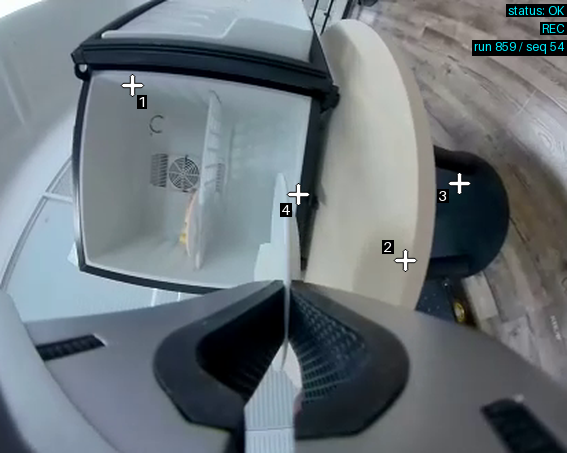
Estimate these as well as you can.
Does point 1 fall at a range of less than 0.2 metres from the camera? No.
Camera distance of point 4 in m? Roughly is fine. 0.37 metres.
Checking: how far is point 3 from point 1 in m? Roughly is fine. 1.14 metres.
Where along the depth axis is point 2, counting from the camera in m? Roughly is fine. 0.17 metres.
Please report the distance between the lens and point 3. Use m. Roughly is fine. 0.71 metres.
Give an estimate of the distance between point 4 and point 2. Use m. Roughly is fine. 0.23 metres.
